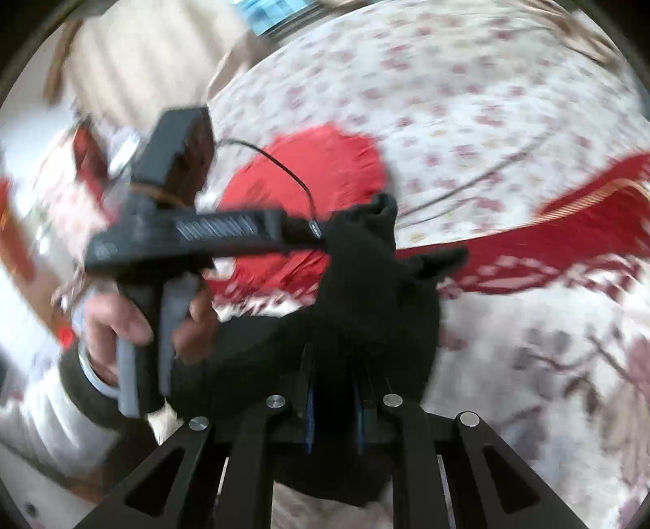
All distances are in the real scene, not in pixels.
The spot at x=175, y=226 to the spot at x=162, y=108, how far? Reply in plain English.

Between the spot at x=175, y=226 and the spot at x=162, y=108, the distance is 128.3 cm.

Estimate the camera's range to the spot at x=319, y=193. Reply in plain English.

Relative to the camera, the spot at x=319, y=193 sits at a depth of 40.5 cm.

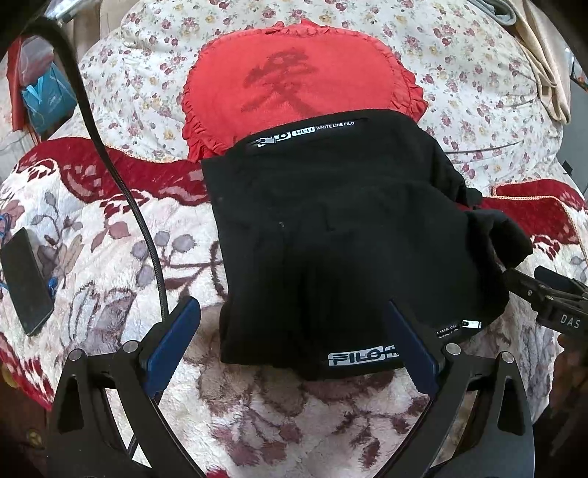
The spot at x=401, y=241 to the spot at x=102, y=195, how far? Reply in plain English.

Between the spot at x=401, y=241 and the spot at x=102, y=195, the distance is 46.3 cm.

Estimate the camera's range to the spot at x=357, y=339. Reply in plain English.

Relative to the camera, the spot at x=357, y=339 sits at a depth of 15.2 cm.

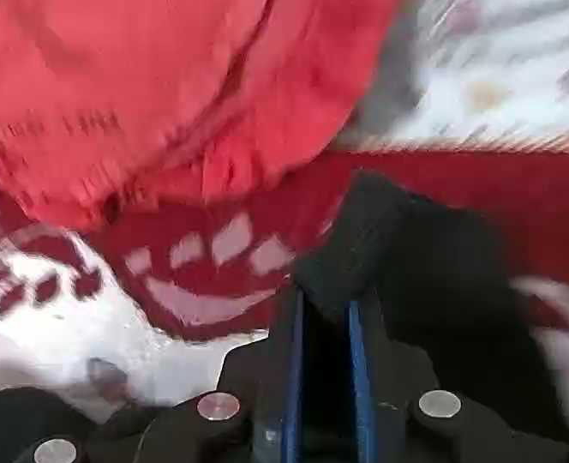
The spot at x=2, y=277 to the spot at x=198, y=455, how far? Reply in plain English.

Between the spot at x=2, y=277 and the spot at x=198, y=455, the distance is 29.3 cm.

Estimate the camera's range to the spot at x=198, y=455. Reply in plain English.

Relative to the camera, the spot at x=198, y=455 sits at a depth of 6.9 cm.

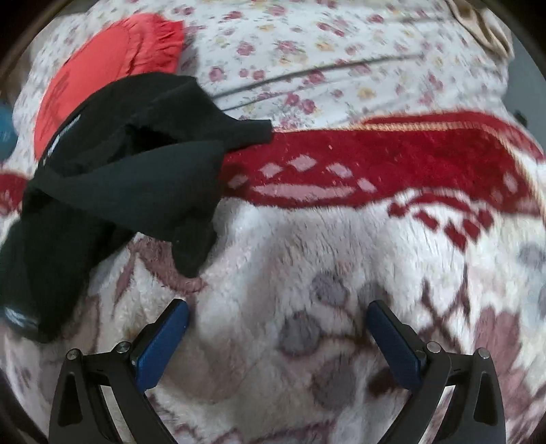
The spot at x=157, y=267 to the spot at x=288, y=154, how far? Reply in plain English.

Between the spot at x=157, y=267 and the spot at x=288, y=154, the distance is 14.5 cm.

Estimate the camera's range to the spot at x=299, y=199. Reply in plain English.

Relative to the camera, the spot at x=299, y=199 sits at a depth of 13.8 cm.

